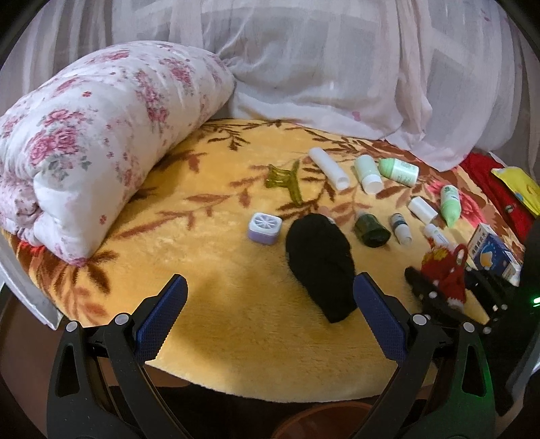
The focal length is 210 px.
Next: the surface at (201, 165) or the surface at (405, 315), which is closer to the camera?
The surface at (405, 315)
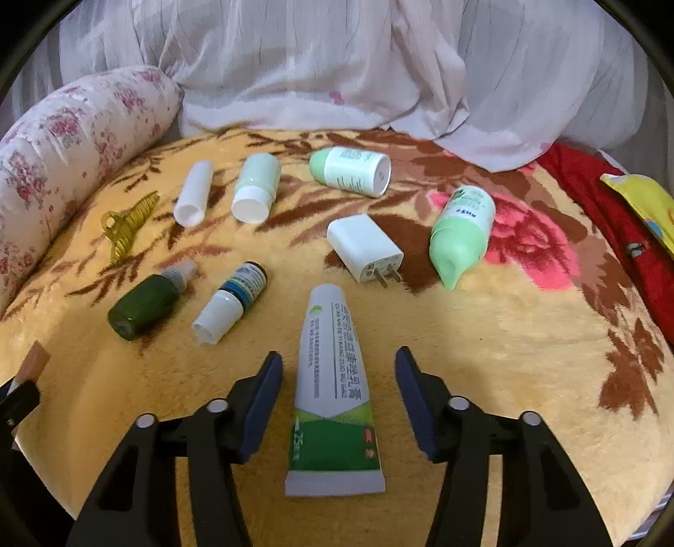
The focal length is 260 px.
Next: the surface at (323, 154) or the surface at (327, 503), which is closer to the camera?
The surface at (327, 503)
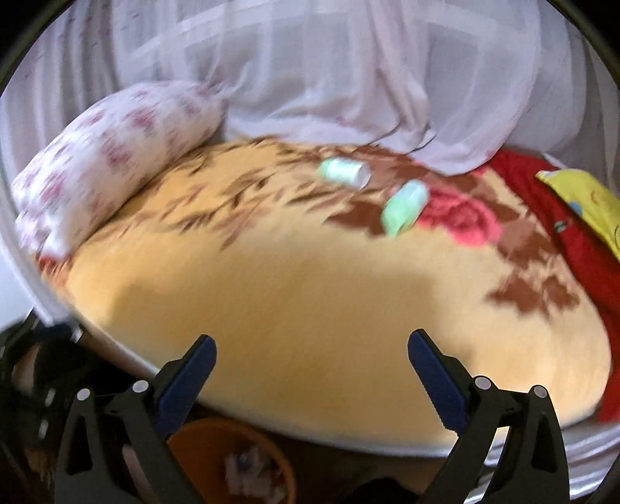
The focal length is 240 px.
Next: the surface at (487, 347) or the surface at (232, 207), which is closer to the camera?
The surface at (487, 347)
